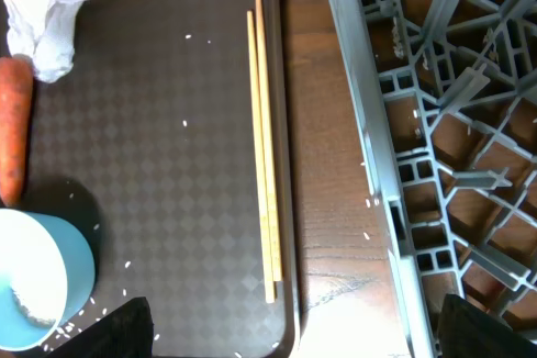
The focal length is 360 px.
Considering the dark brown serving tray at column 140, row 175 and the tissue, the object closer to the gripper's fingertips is the dark brown serving tray.
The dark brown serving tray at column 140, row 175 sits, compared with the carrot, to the right in the photo.
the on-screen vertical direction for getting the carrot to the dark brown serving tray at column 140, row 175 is down
